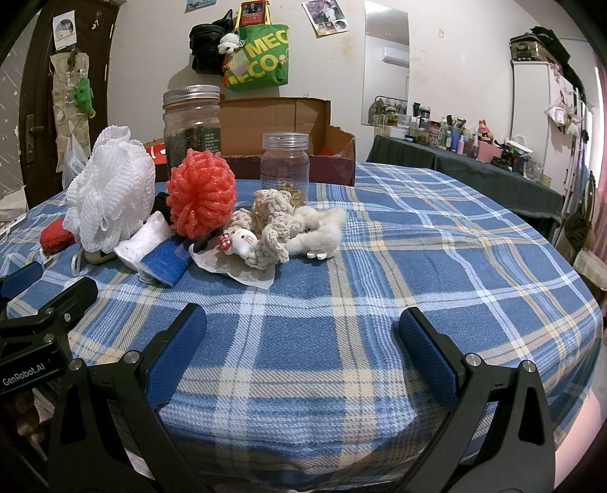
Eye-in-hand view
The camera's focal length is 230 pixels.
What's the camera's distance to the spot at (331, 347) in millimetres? 94 mm.
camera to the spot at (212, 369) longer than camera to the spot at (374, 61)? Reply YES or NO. NO.
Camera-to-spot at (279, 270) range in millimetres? 143 mm.
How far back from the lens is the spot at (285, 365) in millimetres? 85 mm.
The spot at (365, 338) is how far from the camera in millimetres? 99 mm.
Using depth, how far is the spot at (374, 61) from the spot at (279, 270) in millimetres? 1467 mm.
